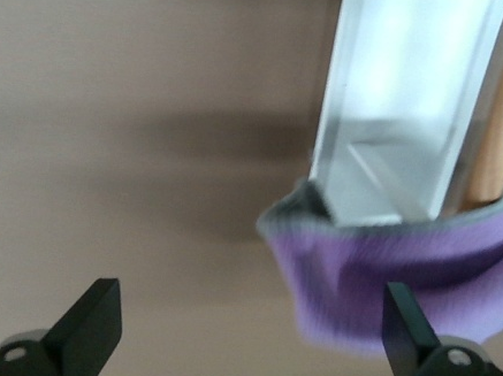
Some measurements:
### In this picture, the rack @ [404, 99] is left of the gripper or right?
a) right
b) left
a

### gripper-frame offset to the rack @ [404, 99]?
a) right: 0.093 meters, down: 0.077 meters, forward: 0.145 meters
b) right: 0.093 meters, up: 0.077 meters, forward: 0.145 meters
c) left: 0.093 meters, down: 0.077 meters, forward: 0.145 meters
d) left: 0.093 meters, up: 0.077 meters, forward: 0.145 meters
b

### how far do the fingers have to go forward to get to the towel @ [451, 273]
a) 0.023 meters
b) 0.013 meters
a

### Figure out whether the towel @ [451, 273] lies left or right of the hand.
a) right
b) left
a

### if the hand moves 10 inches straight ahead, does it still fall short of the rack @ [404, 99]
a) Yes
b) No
b

